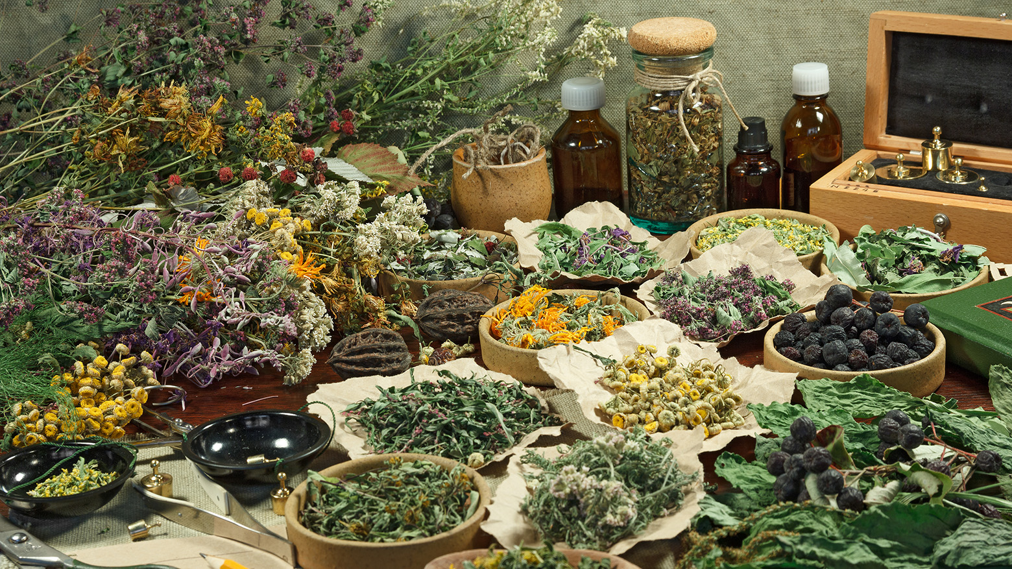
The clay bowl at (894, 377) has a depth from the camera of 31.3 in.
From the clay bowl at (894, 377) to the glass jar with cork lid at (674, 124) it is 11.3 in.
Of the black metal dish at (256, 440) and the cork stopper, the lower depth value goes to the black metal dish.
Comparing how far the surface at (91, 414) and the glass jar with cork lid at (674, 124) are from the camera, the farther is the glass jar with cork lid at (674, 124).
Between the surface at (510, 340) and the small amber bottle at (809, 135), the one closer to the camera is the surface at (510, 340).
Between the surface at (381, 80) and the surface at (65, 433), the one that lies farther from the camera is the surface at (381, 80).
